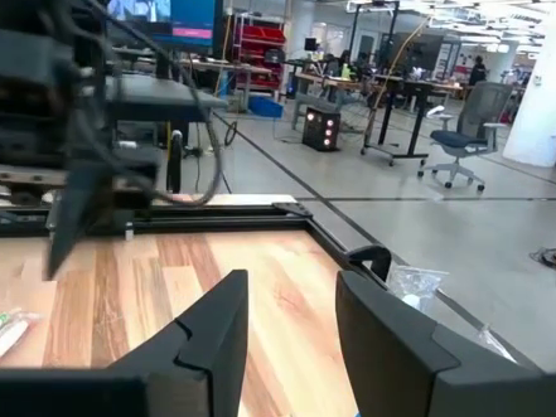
foreground pick, the spot at pixel (440, 302) vs the spot at pixel (93, 198): The spot at pixel (93, 198)
the spot at pixel (506, 227)-to-spot at pixel (278, 135) depth gap: 6 feet
estimated depth of the spot at pixel (315, 200): 11 feet
larger camera distance the spot at pixel (178, 329) or the spot at pixel (523, 326): The spot at pixel (523, 326)
